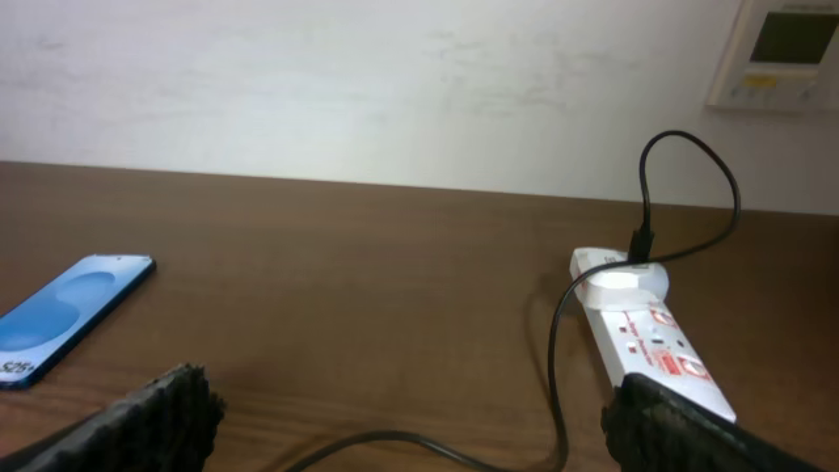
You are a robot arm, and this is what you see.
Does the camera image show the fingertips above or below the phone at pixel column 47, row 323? Below
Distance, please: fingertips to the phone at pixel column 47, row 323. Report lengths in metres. Around 0.384 m
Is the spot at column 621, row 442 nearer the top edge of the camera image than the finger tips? No
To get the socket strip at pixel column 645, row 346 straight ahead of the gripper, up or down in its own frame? Down
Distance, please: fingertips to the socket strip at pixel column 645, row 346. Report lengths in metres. Around 0.284 m
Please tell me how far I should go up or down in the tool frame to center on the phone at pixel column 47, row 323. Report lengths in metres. Down by 0.134 m
